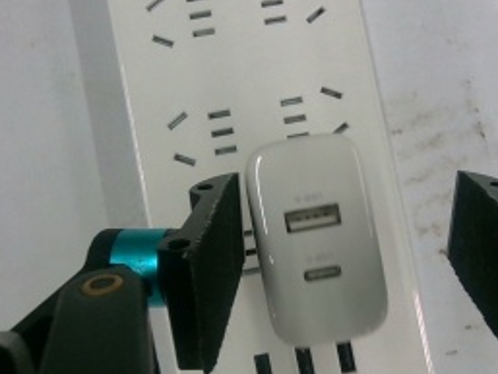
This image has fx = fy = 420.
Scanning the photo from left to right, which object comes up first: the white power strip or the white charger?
the white power strip

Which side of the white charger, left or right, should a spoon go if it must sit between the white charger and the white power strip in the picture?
left

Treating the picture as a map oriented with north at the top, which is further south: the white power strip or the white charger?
the white charger

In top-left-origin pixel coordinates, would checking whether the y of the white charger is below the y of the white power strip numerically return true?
no

